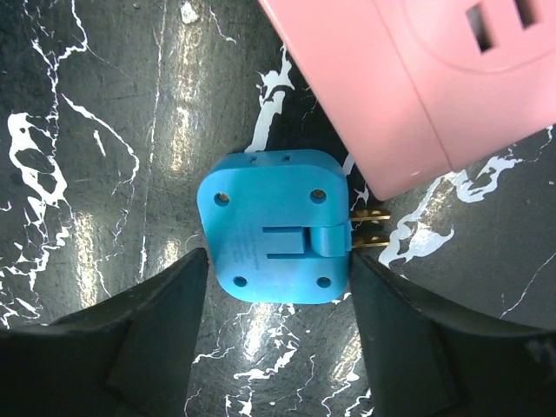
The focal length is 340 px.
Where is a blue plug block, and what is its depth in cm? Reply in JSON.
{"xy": [274, 212], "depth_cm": 12.2}
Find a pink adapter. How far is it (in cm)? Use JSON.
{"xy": [426, 86], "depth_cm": 5.9}
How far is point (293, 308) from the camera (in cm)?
17.3
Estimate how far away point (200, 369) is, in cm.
21.0
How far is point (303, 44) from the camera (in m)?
0.06
